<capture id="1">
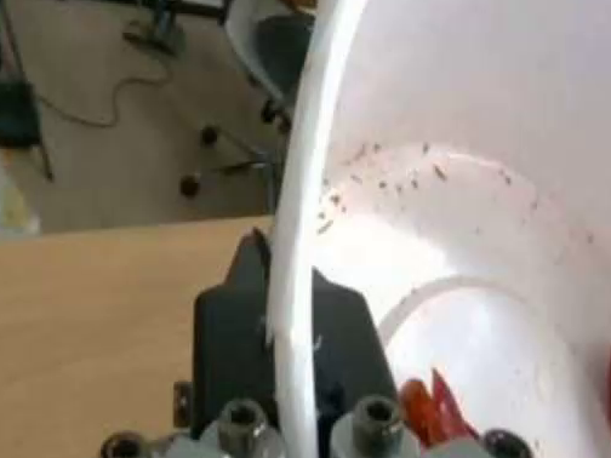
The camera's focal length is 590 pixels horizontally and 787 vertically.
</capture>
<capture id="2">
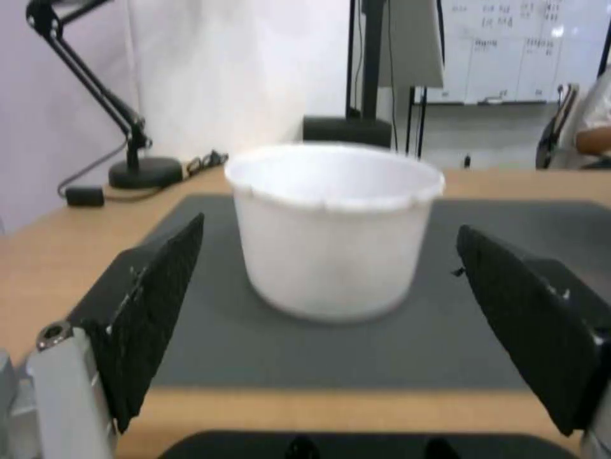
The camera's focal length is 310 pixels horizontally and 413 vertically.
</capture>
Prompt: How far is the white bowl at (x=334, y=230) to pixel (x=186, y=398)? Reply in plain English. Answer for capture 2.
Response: Pixel (x=186, y=398) lies at a distance from the white bowl at (x=334, y=230) of about 0.15 meters.

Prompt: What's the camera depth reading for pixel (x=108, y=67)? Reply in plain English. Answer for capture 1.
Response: The estimated depth of pixel (x=108, y=67) from the camera is 2.69 meters.

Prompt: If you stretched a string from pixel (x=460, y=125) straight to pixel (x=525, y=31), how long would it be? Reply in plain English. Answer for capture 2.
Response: As the crow flies, pixel (x=460, y=125) to pixel (x=525, y=31) is 0.74 meters.

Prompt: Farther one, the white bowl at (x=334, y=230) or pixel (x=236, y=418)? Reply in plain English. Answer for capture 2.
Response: In terms of distance to the camera, between the white bowl at (x=334, y=230) and pixel (x=236, y=418) the larger belongs to the white bowl at (x=334, y=230).

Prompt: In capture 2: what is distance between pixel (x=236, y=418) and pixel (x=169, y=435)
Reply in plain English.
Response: The Euclidean distance from pixel (x=236, y=418) to pixel (x=169, y=435) measures 0.05 meters.

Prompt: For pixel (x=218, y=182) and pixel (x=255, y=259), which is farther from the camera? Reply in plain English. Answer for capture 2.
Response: Of the two, pixel (x=218, y=182) and pixel (x=255, y=259), the farther is pixel (x=218, y=182).

